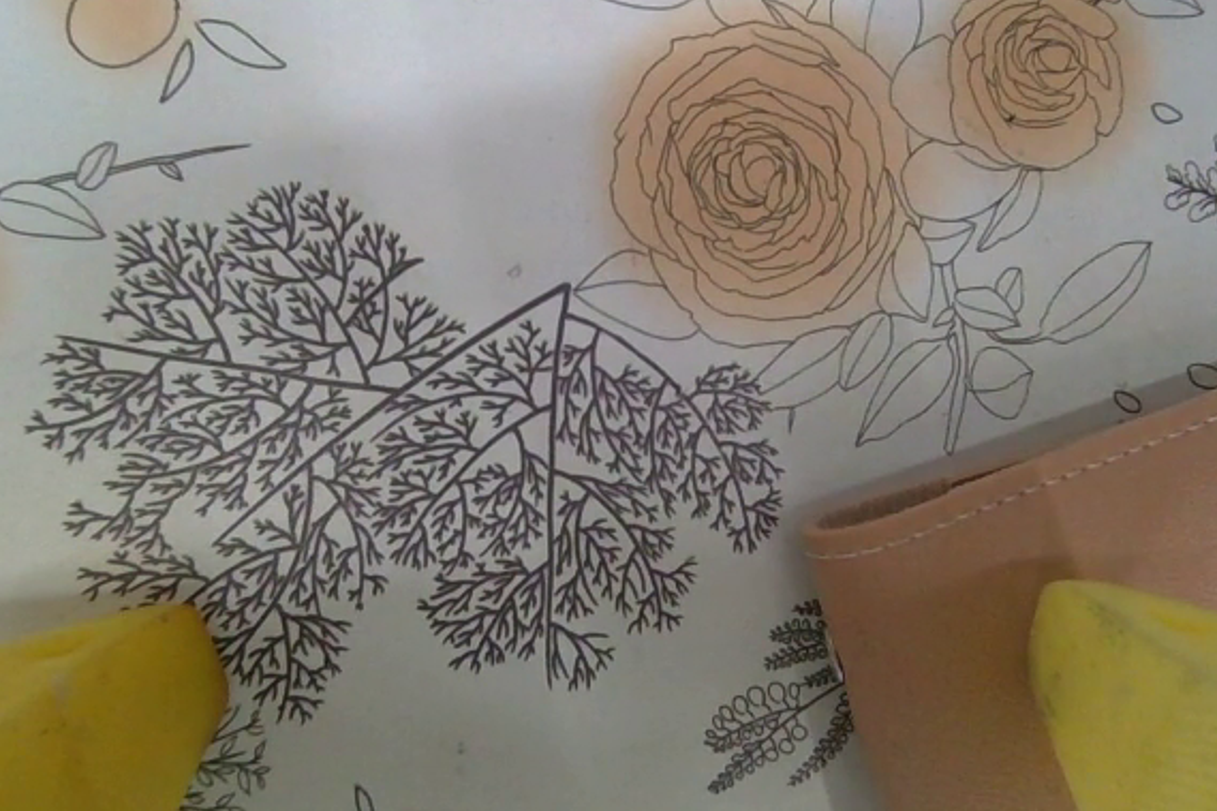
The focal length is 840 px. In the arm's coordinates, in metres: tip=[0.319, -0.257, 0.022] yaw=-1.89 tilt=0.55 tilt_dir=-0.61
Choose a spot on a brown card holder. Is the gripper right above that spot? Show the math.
Brown card holder: pixel (1158, 503)
Spot straight below the gripper: (603, 616)
Offset right in the image: about 0.065 m
Offset up in the image: about 0.013 m
Image right, in the arm's axes = (cos(yaw), sin(yaw)) = (cos(-1.89), sin(-1.89)) = (-0.314, -0.949)
Image up, in the arm's axes = (-sin(yaw), cos(yaw)) = (0.949, -0.314)
Move = offset right * image right + offset up * image up = 0.065 * (-0.314, -0.949) + 0.013 * (0.949, -0.314) = (-0.008, -0.066) m
Target = tip + move = (0.319, -0.257) + (-0.008, -0.066) = (0.311, -0.323) m
Length of the move = sqrt((-0.008)^2 + (-0.066)^2) = 0.066 m
Lined up (within 0.02 m)? 0.066 >= 0.02, so no
